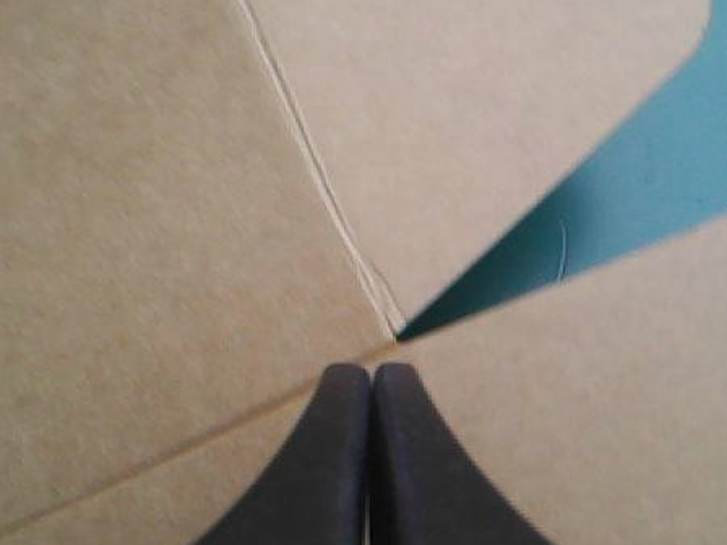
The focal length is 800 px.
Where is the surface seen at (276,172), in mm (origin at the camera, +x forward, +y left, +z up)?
(184, 20, 23)

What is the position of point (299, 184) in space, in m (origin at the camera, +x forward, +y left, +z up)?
(0.184, 0.015, 0.020)

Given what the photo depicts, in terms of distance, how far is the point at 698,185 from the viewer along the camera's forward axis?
0.780 feet

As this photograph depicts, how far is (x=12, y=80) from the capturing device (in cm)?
18.3

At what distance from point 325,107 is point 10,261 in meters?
0.079

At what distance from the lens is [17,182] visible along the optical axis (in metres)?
0.180

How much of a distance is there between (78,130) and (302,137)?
5.1 cm

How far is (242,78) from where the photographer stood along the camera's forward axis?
187 mm

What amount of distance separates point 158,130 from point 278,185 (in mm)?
31

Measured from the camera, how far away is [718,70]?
0.248 m

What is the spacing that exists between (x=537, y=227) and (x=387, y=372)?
13.3cm

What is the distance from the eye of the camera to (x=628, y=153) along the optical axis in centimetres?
24.2

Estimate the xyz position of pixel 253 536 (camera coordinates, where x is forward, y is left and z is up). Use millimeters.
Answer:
(76, 10, -24)

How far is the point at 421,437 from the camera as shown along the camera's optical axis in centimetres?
9.6

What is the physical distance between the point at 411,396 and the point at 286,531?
0.109 ft

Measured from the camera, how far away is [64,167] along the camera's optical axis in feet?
0.594

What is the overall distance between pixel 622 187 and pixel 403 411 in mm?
160

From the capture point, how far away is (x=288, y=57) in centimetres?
19.0
